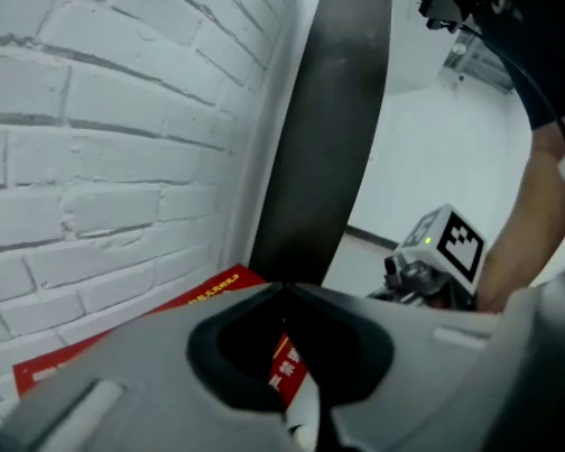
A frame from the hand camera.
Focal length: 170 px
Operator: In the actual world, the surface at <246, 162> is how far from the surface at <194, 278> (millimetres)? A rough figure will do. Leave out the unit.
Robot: 273
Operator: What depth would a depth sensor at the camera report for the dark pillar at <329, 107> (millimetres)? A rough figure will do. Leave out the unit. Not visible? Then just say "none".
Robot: 297
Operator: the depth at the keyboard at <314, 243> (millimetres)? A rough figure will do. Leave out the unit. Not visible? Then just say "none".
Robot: none
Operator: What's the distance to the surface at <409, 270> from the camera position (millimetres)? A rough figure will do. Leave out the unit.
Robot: 148
